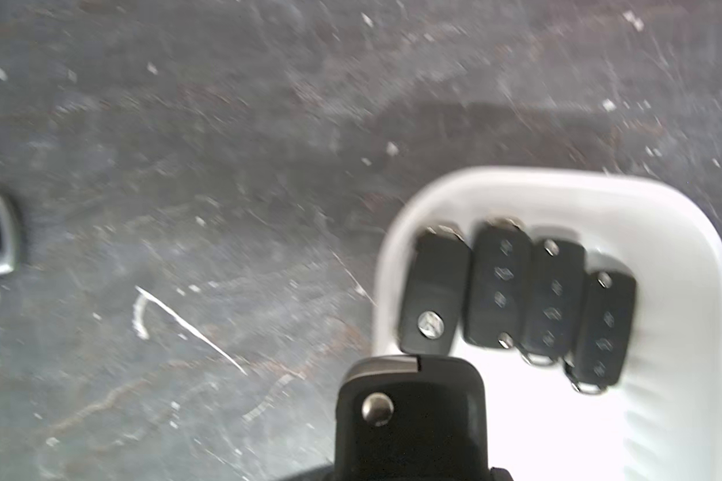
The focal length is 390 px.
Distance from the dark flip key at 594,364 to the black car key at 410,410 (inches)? 6.9
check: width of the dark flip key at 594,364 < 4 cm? yes
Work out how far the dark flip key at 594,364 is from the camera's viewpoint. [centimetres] 21.9
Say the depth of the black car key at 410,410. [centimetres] 7.9
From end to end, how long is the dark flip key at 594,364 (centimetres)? 6.7
